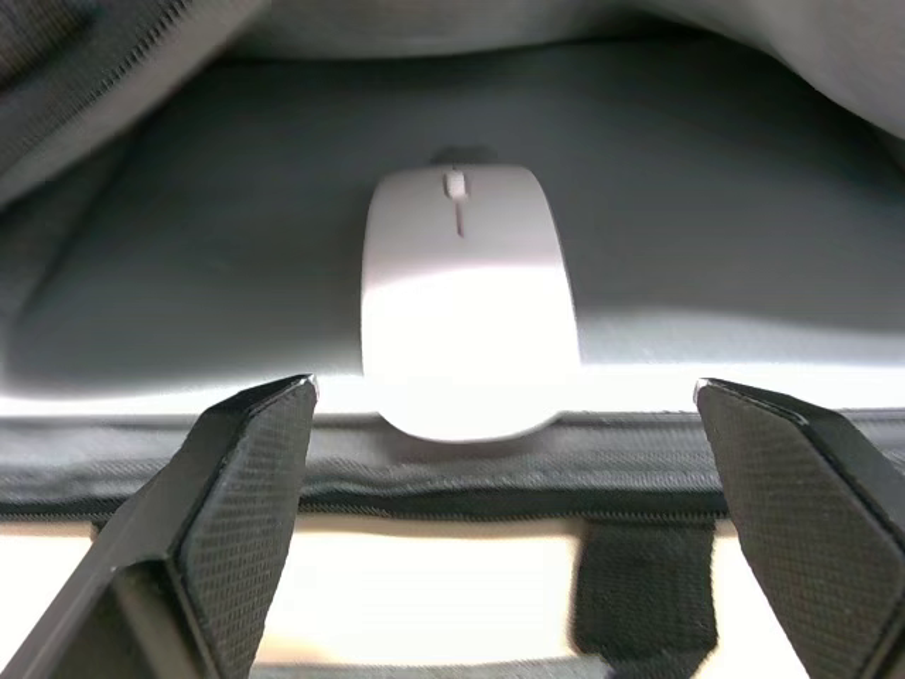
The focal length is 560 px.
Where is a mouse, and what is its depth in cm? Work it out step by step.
Position in the image: (467, 296)
Opposite edges: (360, 310), (572, 298)
Span in pixels = sqrt((572 - 360)^2 + (310 - 298)^2) = 212 px
Physical span ≈ 5.1 cm
Depth = focal length * physical span / span in pixels = 560 * 5.1 / 212 = 13.5 cm
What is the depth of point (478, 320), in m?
0.13
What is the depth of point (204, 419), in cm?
7.7
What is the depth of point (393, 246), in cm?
14.8
